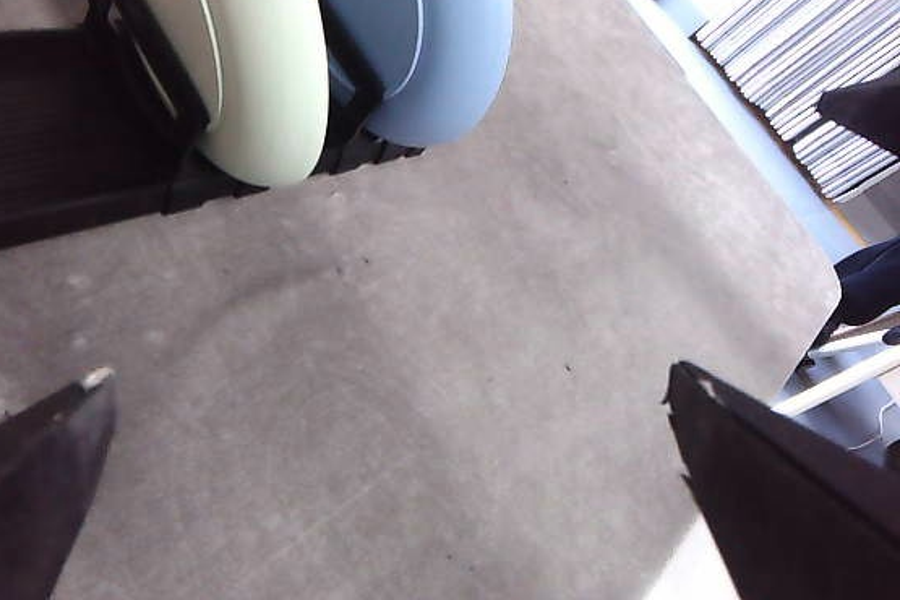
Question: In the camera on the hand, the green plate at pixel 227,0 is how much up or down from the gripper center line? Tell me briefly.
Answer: Target offset 48 millimetres up.

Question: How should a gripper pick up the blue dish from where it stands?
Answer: It should grasp the rim gently and lift the dish straight up out of its slot.

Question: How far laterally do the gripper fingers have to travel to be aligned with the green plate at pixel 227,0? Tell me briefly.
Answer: Best guess: 64 millimetres left.

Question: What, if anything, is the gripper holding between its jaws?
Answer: The gripper is not holding anything; its jaws are open and empty.

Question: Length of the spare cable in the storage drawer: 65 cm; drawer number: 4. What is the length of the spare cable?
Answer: 65 cm

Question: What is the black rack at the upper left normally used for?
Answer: It is used to hold dishes upright so they can drain or be stored.

